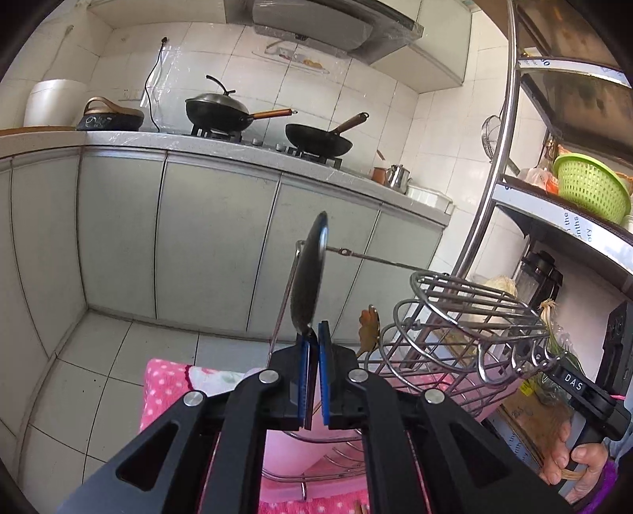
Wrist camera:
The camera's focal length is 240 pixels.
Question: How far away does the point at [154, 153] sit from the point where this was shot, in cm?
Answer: approximately 60.2 cm

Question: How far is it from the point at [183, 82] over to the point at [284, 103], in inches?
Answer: approximately 23.5 in

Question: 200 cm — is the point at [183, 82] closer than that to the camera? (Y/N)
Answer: Y

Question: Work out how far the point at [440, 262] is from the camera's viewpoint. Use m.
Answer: approximately 1.041 m

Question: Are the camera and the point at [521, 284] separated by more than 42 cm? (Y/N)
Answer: Y

